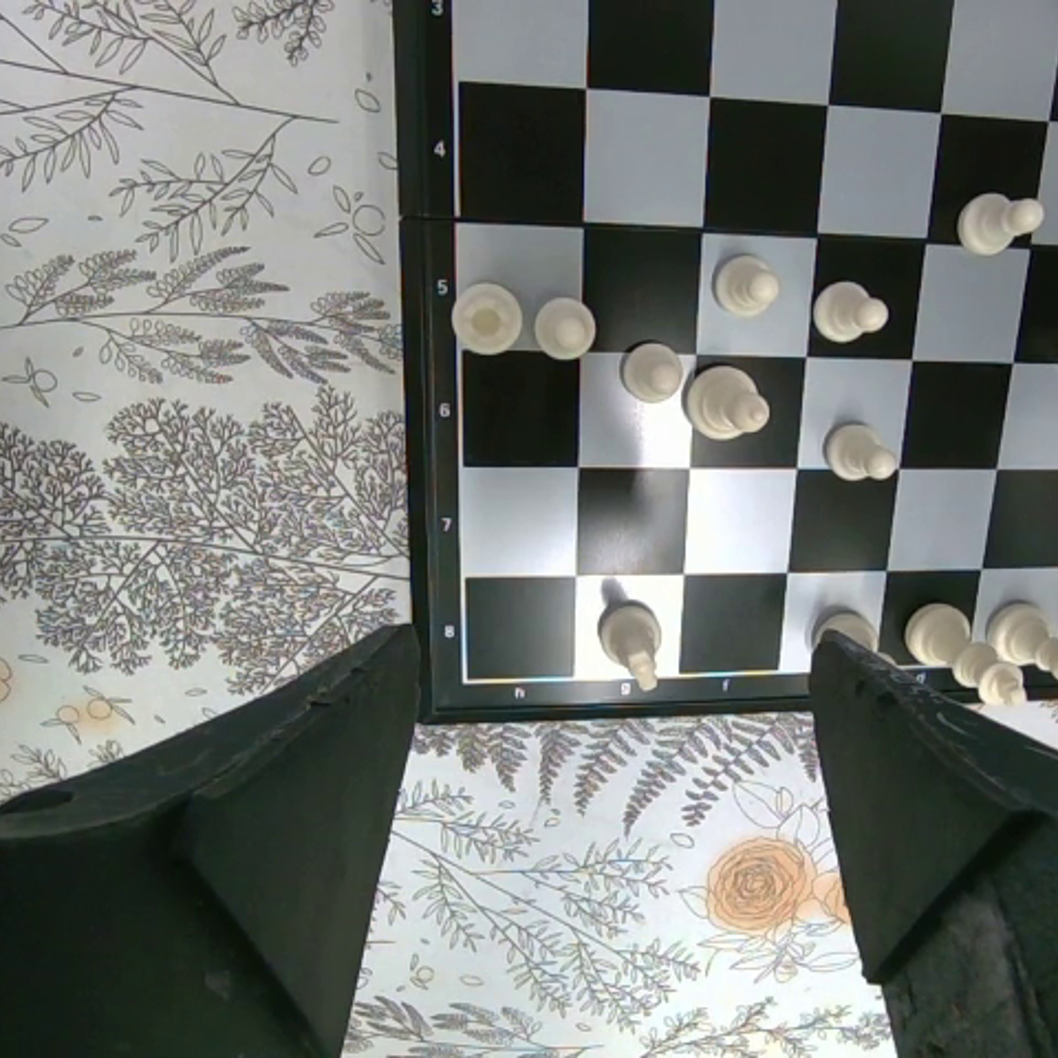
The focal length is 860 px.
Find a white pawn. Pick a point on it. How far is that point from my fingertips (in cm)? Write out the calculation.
Where the fingertips would meet: at (609, 649), depth ≈ 14.9 cm
White pawn: at (992, 221), depth ≈ 22.9 cm
Ahead = object depth - fingertip depth = 22.9 - 14.9 = 8.0 cm
Right of the fingertips ≈ 10.2 cm
Down from the fingertips ≈ -10.4 cm
Total distance = √(ahead² + right² + down²) = √(8.0² + 10.2² + (-10.4)²) = 16.6 cm
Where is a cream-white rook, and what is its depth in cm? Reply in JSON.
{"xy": [728, 408], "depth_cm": 21.6}
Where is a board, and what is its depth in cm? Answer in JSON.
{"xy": [600, 148], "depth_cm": 21.8}
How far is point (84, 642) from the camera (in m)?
0.250
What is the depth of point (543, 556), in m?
0.245
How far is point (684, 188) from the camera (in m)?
0.223
